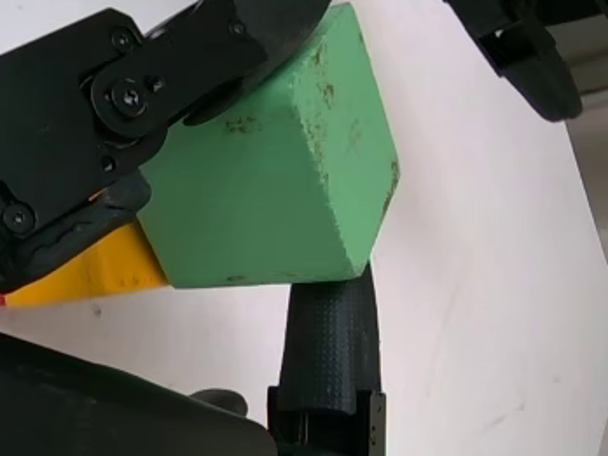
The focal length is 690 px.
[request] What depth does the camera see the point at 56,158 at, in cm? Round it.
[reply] 8
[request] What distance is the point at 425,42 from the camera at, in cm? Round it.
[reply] 54
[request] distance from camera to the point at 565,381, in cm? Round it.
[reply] 71
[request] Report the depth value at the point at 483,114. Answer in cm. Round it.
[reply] 62
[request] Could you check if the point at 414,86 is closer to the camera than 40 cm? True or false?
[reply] false
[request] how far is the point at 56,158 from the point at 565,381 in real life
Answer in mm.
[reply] 712
